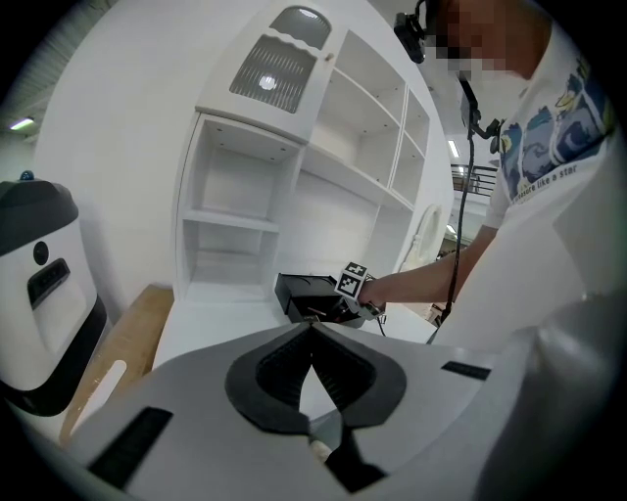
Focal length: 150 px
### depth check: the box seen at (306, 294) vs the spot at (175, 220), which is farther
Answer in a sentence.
In this photo, of the box seen at (306, 294) and the spot at (175, 220), the more distant one is the box seen at (306, 294).

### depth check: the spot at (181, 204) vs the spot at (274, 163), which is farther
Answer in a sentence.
In this photo, of the spot at (181, 204) and the spot at (274, 163), the more distant one is the spot at (274, 163).

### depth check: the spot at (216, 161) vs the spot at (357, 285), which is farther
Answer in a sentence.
In this photo, of the spot at (216, 161) and the spot at (357, 285), the more distant one is the spot at (216, 161).

